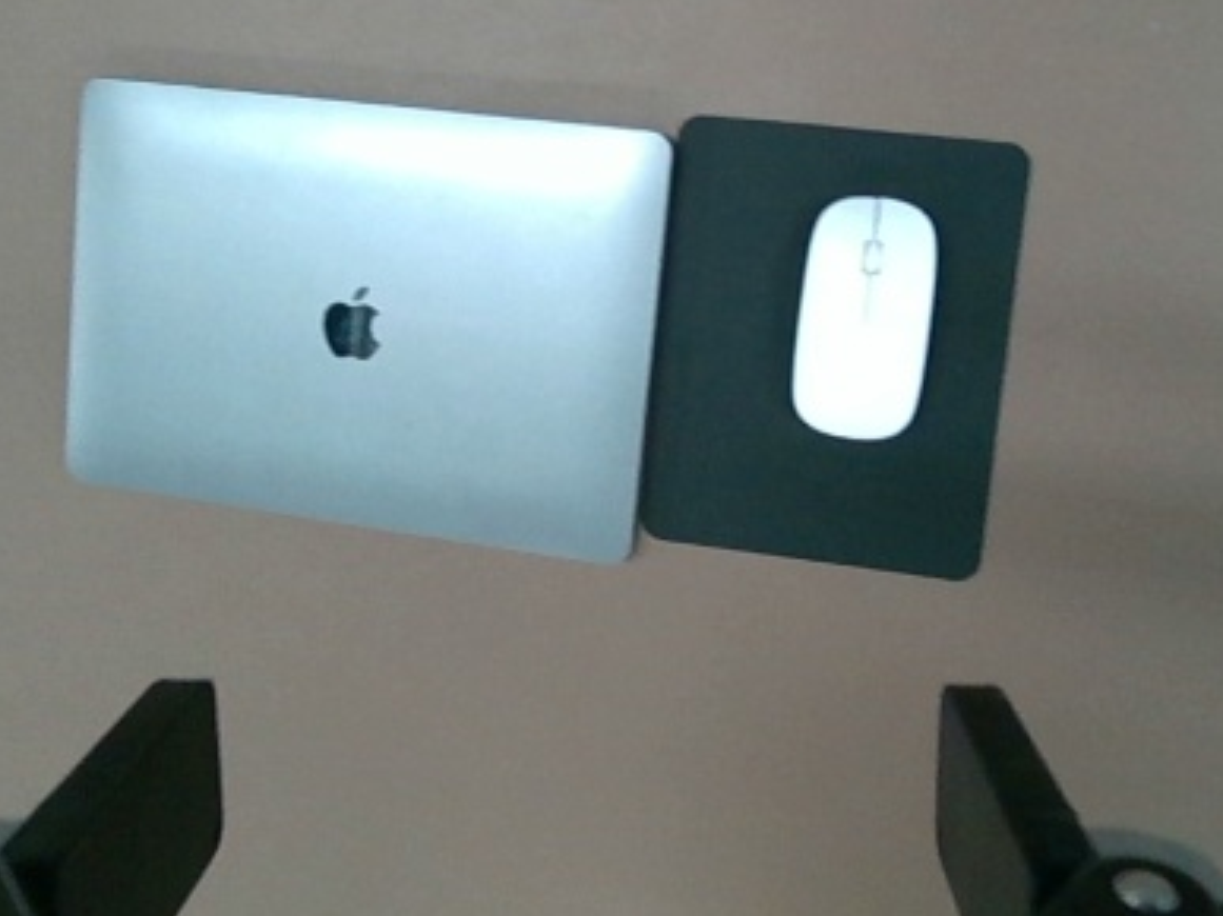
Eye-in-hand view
In pixel coordinates, is x of the laptop minus x of the white mouse negative or positive? Negative
If this photo were rotated 180 degrees, would the laptop end up right of centre? Yes
Suppose the photo fades out column by column, beginning on the left. Is the white mouse gone before the middle of the picture? No
